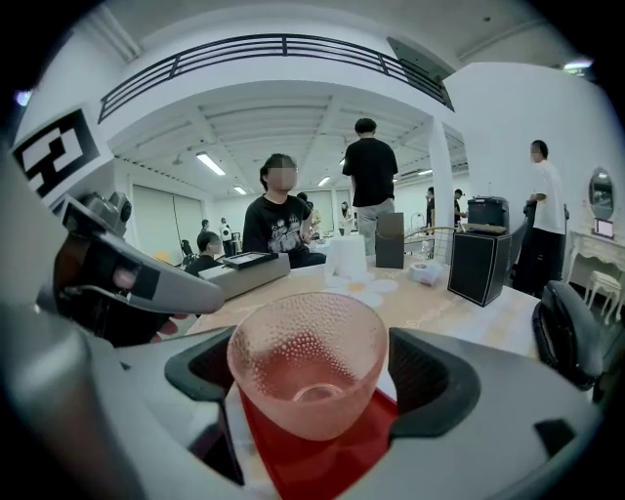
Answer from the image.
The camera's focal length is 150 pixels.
Kindly provide the distance between the spot at pixel (x=239, y=212) and the spot at pixel (x=278, y=245). (Unit: m)
Answer: ~4.57 meters
how far away is the spot at pixel (x=271, y=291) from the camera in this shot
(Unit: m)
Answer: ~0.35 meters
Next, the distance between the spot at pixel (x=388, y=125) and the spot at pixel (x=412, y=135). (Unit: m)
Answer: ~0.61 meters
Is the spot at pixel (x=388, y=125) more distant from the camera than 5.2 meters? Write 1 for yes and 0 for no.
Answer: 0
Range to the spot at pixel (x=278, y=245), in m?
Answer: ~0.85 meters
Kindly provide the distance between the spot at pixel (x=271, y=291) and the spot at pixel (x=411, y=158). (Unit: m)
Answer: ~4.89 meters
